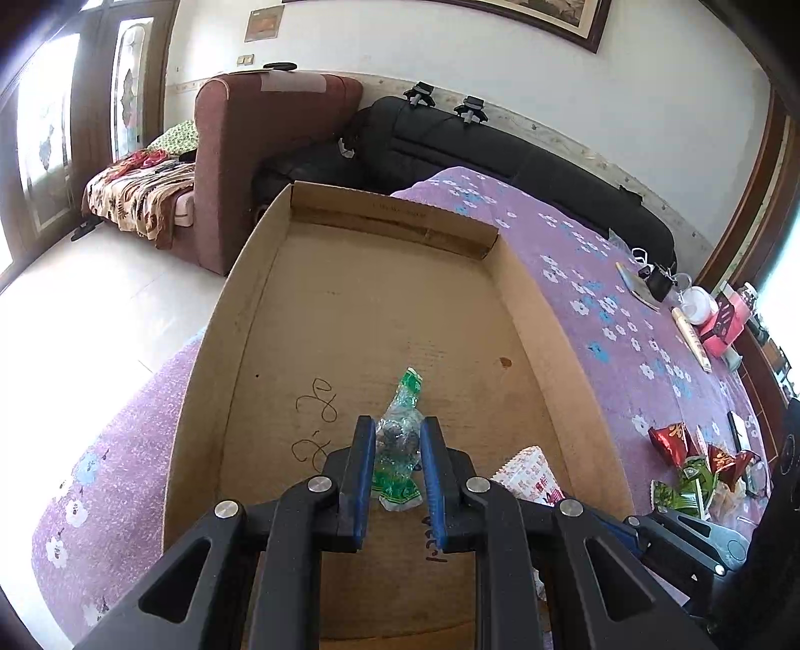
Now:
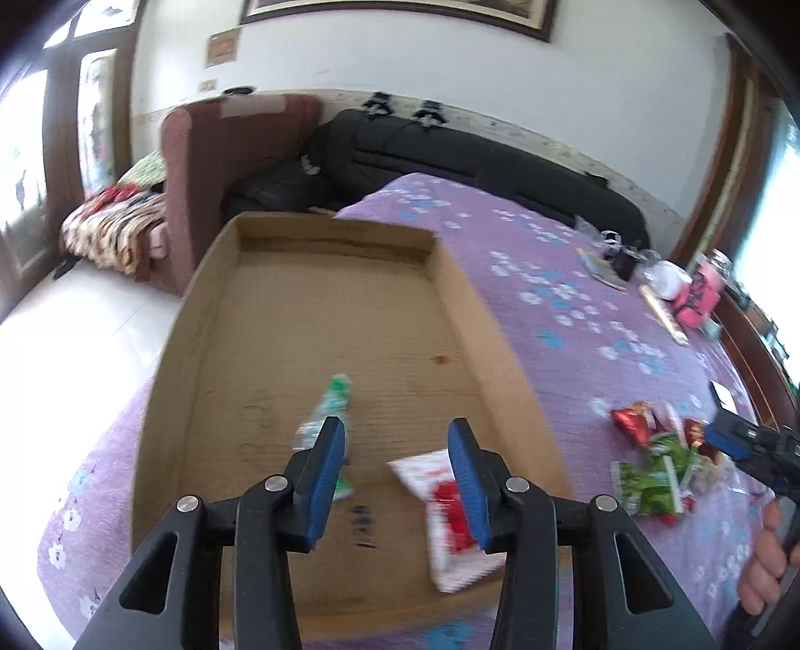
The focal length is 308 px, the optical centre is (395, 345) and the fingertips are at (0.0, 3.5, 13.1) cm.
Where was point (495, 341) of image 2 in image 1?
[559, 347]
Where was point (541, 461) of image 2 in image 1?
[601, 475]
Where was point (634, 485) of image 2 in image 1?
[668, 504]
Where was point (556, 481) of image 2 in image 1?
[616, 496]
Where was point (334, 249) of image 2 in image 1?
[391, 232]
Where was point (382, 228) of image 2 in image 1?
[444, 215]
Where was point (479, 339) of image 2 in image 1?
[543, 345]
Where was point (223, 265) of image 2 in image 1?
[273, 235]
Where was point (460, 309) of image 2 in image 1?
[523, 311]
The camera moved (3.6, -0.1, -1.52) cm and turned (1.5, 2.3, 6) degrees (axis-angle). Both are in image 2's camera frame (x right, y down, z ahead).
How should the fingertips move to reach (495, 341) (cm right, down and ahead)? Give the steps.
Match in image 1: (559, 347)
Lens distortion: too large to triangulate
Depth by eye ≈ 21.0 cm
Right of the camera ≈ 7.1 cm
Down from the camera ≈ -0.3 cm
Offset = (right, down, depth) − fingertips = (7.1, -0.3, 21.0) − (0.0, 3.5, 13.1) = (7.1, -3.8, 7.9) cm
Between the fingers? no
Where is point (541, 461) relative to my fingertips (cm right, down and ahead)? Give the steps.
Match in image 1: (601, 475)
Lens distortion: too large to triangulate
Depth by eye ≈ 15.4 cm
Right of the camera ≈ 8.4 cm
Down from the camera ≈ 6.7 cm
Offset = (right, down, depth) − fingertips = (8.4, 6.7, 15.4) − (0.0, 3.5, 13.1) = (8.4, 3.2, 2.3) cm
Between the fingers? no
